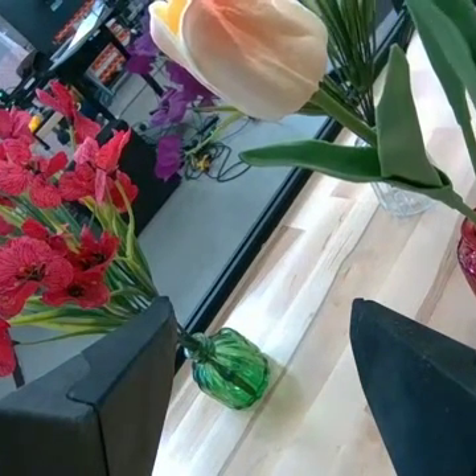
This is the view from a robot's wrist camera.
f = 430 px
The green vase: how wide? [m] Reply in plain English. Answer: Roughly 0.074 m.
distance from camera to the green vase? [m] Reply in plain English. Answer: I'd estimate 0.410 m.
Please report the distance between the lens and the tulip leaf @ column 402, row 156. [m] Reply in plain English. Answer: 0.154 m.
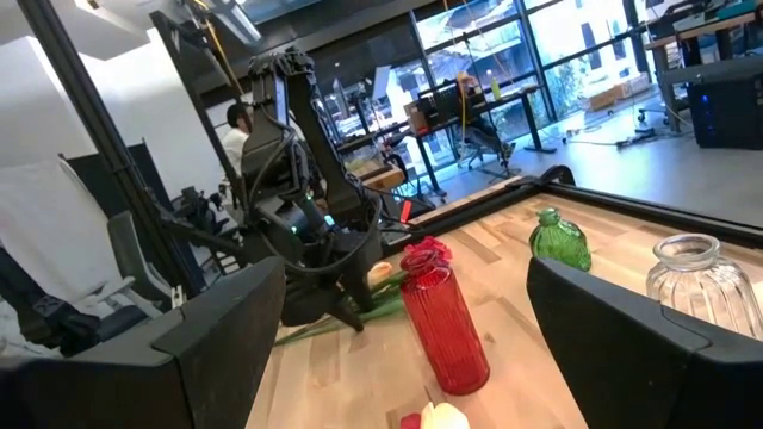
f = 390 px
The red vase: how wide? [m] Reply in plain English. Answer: Roughly 0.050 m.
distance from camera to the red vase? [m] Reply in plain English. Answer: I'd estimate 0.337 m.
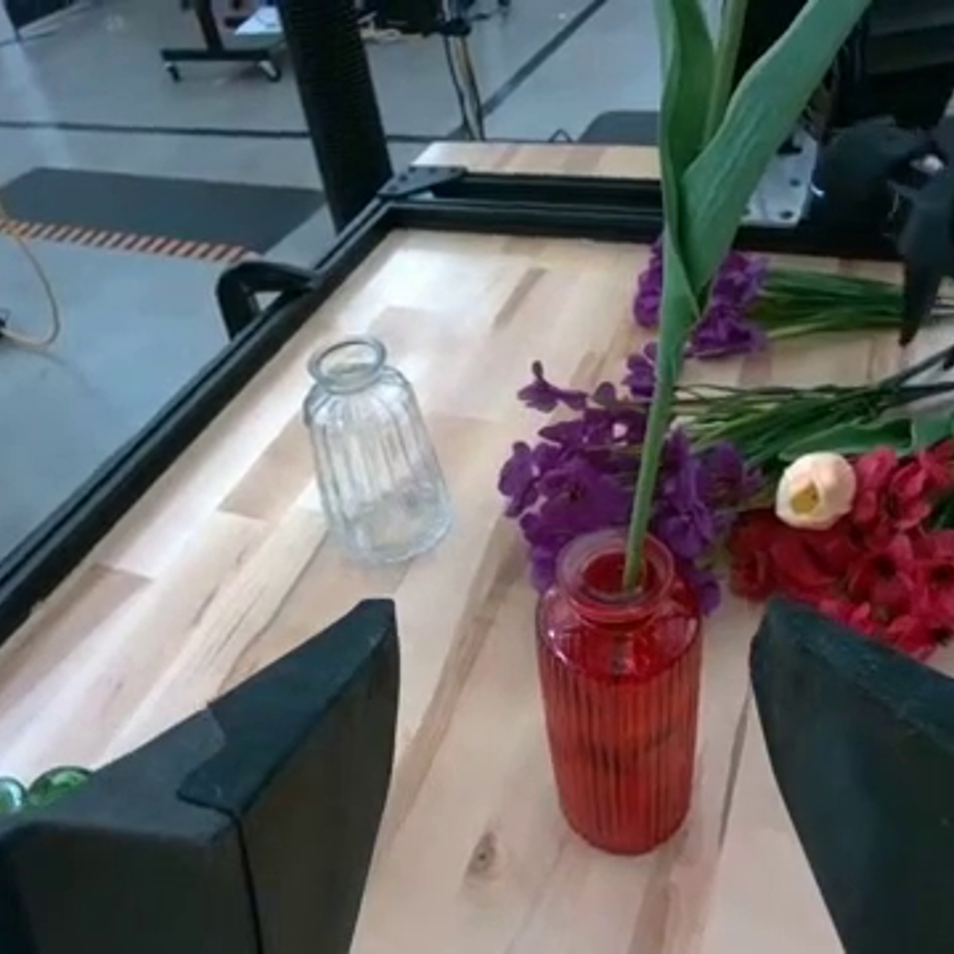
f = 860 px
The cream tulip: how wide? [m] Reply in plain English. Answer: Roughly 0.032 m.
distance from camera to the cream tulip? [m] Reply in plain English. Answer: I'd estimate 0.356 m.
